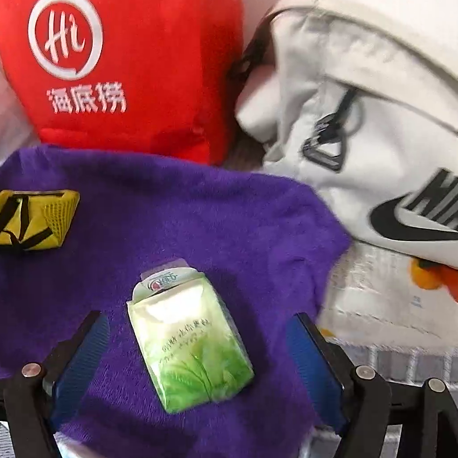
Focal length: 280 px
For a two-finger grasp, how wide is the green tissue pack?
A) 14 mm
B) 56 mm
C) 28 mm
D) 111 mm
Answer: B
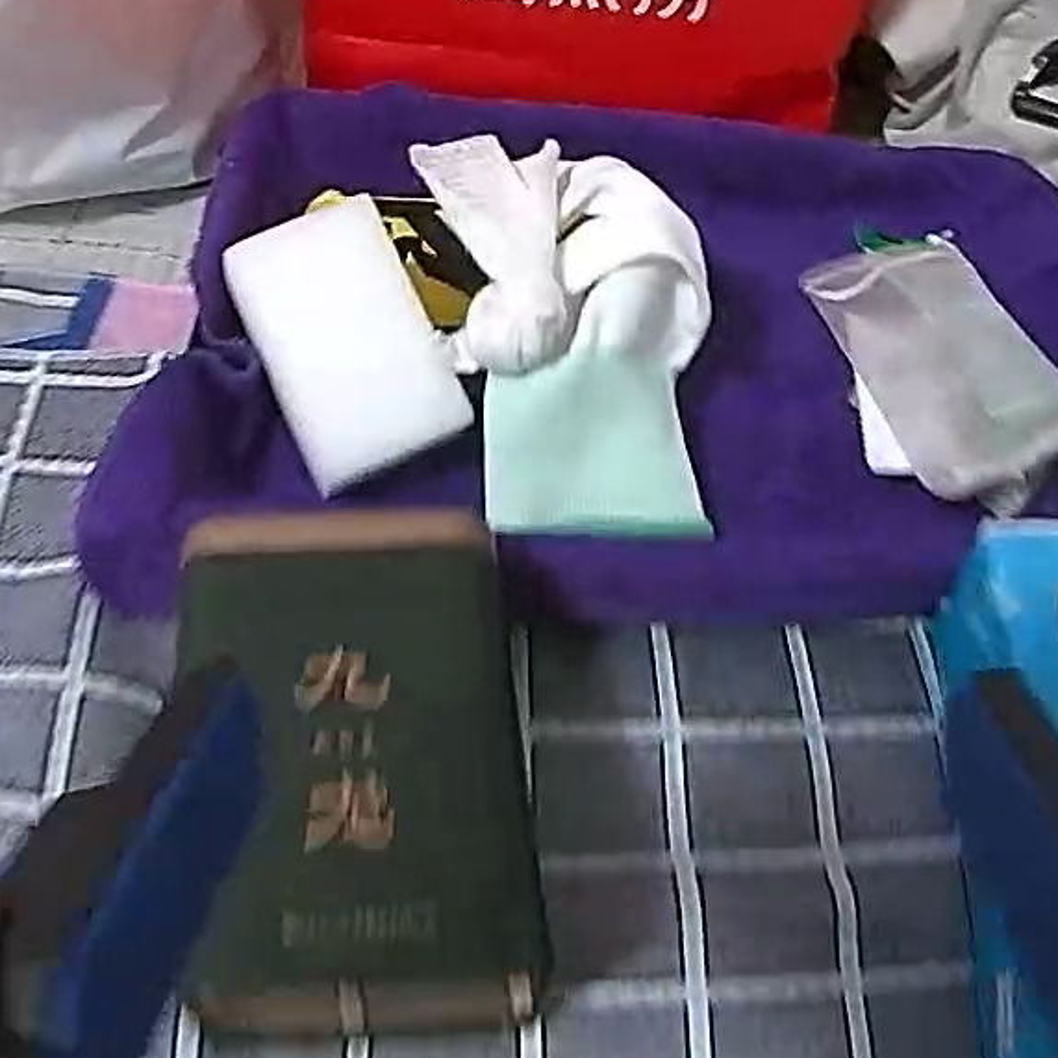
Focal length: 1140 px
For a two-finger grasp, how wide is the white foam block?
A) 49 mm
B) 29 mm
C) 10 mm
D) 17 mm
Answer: A
